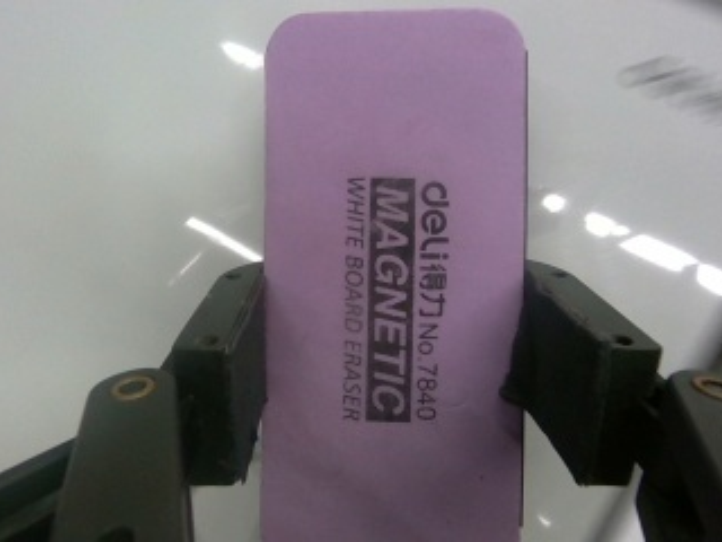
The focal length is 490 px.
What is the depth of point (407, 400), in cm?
9.1
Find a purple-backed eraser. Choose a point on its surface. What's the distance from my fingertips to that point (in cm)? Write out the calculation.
Where the fingertips would meet: at (385, 299), depth ~ 11.2 cm
Purple-backed eraser: at (373, 267), depth ~ 8.9 cm
Ahead = object depth - fingertip depth = 8.9 - 11.2 = -2.3 cm
Right of the fingertips ~ -0.4 cm
Down from the fingertips ~ -0.7 cm
Straight-line distance = sqrt(ahead**2 + right**2 + down**2) = sqrt((-2.3)**2 + (-0.4)**2 + (-0.7)**2) = 2.4 cm
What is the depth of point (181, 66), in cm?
16.0
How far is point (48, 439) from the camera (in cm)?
14.5
